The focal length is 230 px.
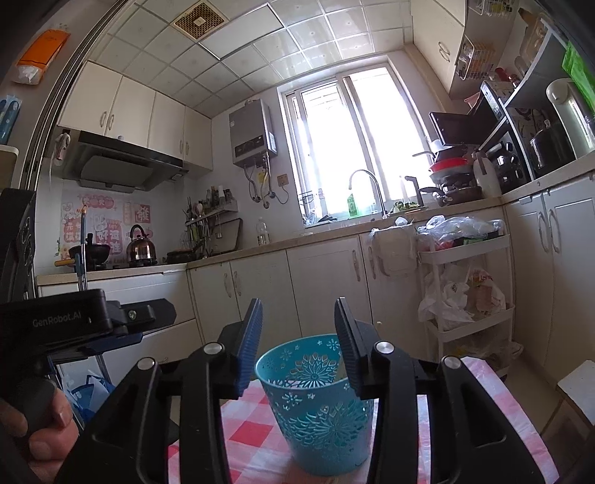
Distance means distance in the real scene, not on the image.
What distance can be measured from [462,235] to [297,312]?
33.40 inches

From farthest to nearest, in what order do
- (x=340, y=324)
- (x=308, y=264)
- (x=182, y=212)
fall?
(x=182, y=212) > (x=308, y=264) > (x=340, y=324)

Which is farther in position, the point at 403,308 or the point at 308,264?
the point at 308,264

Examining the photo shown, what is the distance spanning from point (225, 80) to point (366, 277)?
6.437 ft

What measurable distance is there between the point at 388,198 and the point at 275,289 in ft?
3.36

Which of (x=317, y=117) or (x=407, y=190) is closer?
(x=407, y=190)

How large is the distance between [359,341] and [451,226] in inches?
28.41

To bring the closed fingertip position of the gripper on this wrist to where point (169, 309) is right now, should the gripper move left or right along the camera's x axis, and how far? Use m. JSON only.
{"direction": "left", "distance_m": 0.088}

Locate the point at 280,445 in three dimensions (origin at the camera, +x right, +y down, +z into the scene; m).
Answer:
(-0.027, 0.281, 0.240)

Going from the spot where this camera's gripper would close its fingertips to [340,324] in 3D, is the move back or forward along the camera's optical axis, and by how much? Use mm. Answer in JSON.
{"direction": "back", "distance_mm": 22}

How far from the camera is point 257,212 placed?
1.82 m

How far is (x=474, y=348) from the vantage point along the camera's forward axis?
25.34 inches

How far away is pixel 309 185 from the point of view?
1789mm

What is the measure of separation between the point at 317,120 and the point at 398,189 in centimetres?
93.3

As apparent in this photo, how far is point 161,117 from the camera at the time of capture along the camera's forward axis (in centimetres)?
141.9

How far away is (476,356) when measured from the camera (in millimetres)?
612

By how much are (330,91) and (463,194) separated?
1.56m

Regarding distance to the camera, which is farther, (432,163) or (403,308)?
(432,163)

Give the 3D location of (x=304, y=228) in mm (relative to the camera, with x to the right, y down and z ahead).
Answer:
(37, -154, 1692)

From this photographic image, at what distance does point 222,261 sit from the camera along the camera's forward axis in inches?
51.63

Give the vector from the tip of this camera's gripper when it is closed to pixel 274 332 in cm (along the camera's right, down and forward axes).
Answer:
(-13.7, 41.7, 107.2)

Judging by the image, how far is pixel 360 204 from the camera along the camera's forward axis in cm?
158.4

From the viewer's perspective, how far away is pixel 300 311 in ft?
3.74

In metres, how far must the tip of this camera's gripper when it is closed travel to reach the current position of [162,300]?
0.09

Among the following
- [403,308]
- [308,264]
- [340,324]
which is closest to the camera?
[340,324]

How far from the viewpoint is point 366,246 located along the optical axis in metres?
1.01

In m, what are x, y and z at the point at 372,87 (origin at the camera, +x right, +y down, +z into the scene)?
(0.643, -1.428, 1.571)
